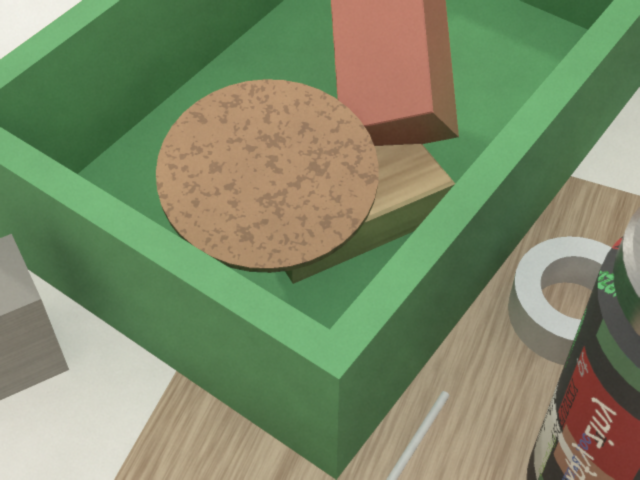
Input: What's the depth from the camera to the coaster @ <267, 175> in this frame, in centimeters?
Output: Around 39.5cm.
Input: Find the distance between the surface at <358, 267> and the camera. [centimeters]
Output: Around 42.6cm.
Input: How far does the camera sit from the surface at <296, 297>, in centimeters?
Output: Around 41.6cm.
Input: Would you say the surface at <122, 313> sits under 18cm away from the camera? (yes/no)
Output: No.
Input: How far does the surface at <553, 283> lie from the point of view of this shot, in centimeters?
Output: Around 42.4cm.
